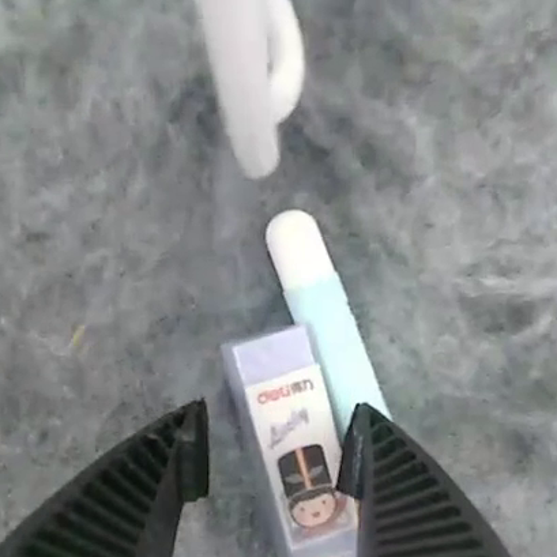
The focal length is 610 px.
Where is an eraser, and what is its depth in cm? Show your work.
Location: (296, 495)
Edge pixels: (256, 491), (336, 470)
Size in pixels = √((336 − 256)² + (491 − 470)²) = 83 px
True size ≈ 1.9 cm
Distance = focal length × true size ÷ size in pixels = 610 × 1.9 ÷ 83 = 14.0 cm
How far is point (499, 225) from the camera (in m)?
0.138
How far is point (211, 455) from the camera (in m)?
0.135
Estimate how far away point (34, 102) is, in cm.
12.6
